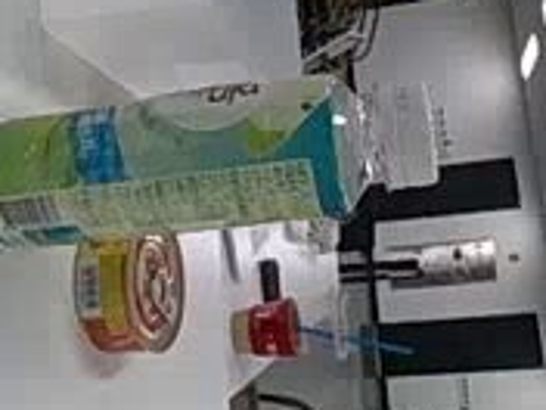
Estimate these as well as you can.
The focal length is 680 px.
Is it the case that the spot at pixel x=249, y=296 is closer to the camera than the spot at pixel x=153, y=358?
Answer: No.
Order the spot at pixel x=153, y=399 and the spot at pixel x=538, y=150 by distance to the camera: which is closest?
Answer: The spot at pixel x=153, y=399.
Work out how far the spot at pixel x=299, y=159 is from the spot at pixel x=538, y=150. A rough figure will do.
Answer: 976 cm.
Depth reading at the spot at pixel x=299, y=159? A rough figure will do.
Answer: 24 cm.
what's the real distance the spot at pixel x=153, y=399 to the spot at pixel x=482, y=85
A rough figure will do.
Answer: 962 cm.
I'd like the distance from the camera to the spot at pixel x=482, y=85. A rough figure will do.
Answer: 937 cm.
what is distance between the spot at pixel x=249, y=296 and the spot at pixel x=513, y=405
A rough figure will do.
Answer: 929 cm.
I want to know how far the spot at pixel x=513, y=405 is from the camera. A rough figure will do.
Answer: 937 cm.
